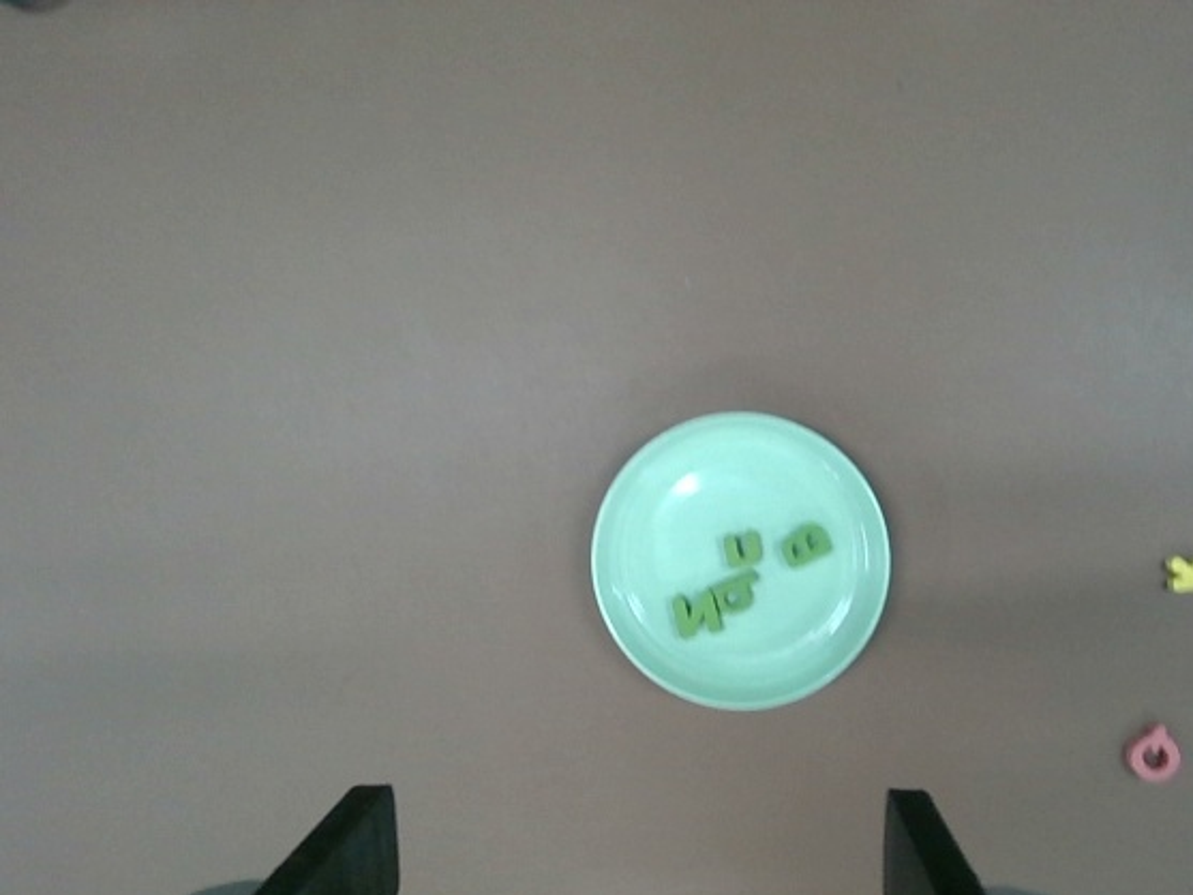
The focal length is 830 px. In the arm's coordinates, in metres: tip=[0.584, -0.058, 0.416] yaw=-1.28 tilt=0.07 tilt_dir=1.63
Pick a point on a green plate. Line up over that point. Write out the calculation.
Green plate: at (740, 547)
Where the gripper would land: (718, 567)
Gap right in the image ~ 0.015 m
Gap up in the image ~ 0.014 m
Image right, in the arm's axes = (cos(yaw), sin(yaw)) = (cos(-1.28), sin(-1.28)) = (0.287, -0.958)
Image up, in the arm's axes = (-sin(yaw), cos(yaw)) = (0.958, 0.287)
Move = gap right * image right + gap up * image up = 0.015 * (0.287, -0.958) + 0.014 * (0.958, 0.287) = (0.018, -0.010) m
New position = tip + move = (0.584, -0.058) + (0.018, -0.010) = (0.602, -0.068) m
Distance to move = sqrt(0.018**2 + (-0.010)**2) = 0.021 m
Lined up to begin with (within 0.02 m)? 0.021 >= 0.02, so no
